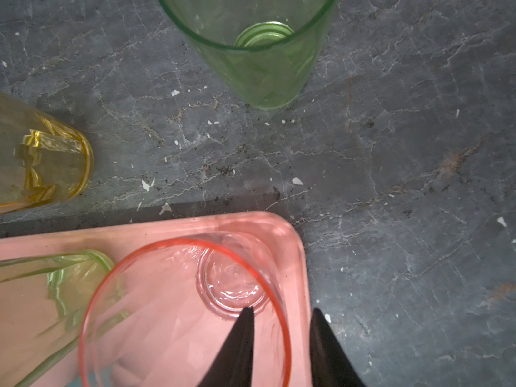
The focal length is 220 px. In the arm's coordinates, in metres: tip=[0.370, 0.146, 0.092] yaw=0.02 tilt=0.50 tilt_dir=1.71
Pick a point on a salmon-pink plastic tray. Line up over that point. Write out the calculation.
Salmon-pink plastic tray: pixel (117, 241)
Where the gripper would land: (278, 317)
Gap right in the picture ≈ -0.138 m
Gap up in the picture ≈ 0.017 m
Picture right, in the arm's axes = (cos(yaw), sin(yaw)) = (cos(0.02), sin(0.02)) = (1.000, 0.020)
Picture up, in the arm's axes = (-sin(yaw), cos(yaw)) = (-0.020, 1.000)
Move = gap right × picture right + gap up × picture up = -0.138 × (1.000, 0.020) + 0.017 × (-0.020, 1.000) = (-0.138, 0.014) m
New position = tip + move = (0.370, 0.146) + (-0.138, 0.014) = (0.232, 0.160) m
Distance to move = √((-0.138)² + 0.014²) = 0.139 m
Lined up before the move (within 0.02 m)? 0.139 ≥ 0.02, so no
